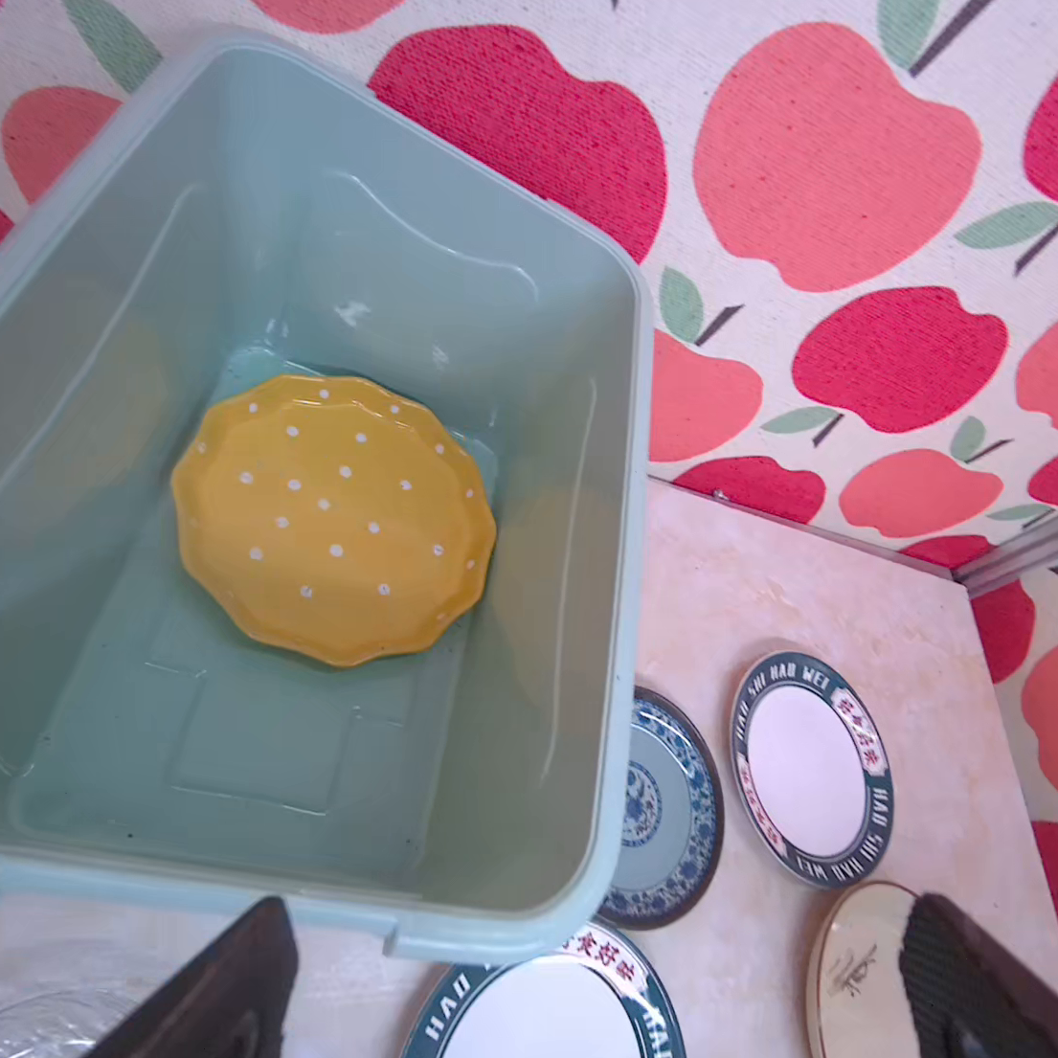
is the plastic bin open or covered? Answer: it's open, with no lid on top.
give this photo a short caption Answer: dotted yellow plate in a plastic bin
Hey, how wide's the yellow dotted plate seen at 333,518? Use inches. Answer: 7.6in
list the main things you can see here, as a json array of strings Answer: ["pale blue-green plastic bin", "yellow plate with white dots", "two white plates with dark green lettered rims", "blue patterned plate", "cream dish with a dark drawing", "clear glass or plastic item", "apple-print fabric", "pinkish marbled surface", "dark gripper fingers"]
